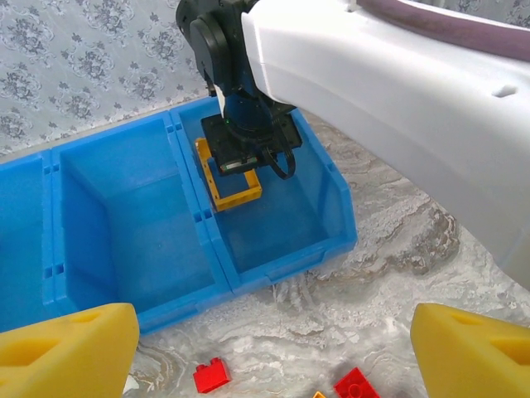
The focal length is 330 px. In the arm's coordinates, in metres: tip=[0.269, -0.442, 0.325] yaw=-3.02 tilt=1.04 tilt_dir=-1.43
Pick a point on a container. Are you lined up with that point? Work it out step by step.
Container: pixel (290, 257)
Spot straight below the gripper: (284, 391)
Error right in the picture ≈ 0.009 m
Error up in the picture ≈ 0.125 m
Picture right, in the arm's axes = (cos(yaw), sin(yaw)) = (cos(-3.02), sin(-3.02)) = (-0.993, -0.121)
Picture up, in the arm's axes = (-sin(yaw), cos(yaw)) = (0.121, -0.993)
Move = error right * picture right + error up * picture up = 0.009 * (-0.993, -0.121) + 0.125 * (0.121, -0.993) = (0.006, -0.125) m
Goal = tip + move = (0.269, -0.442) + (0.006, -0.125) = (0.275, -0.567) m
Distance to move = sqrt(0.006^2 + (-0.125)^2) = 0.125 m
Lined up (within 0.02 m)? 0.125 >= 0.02, so no
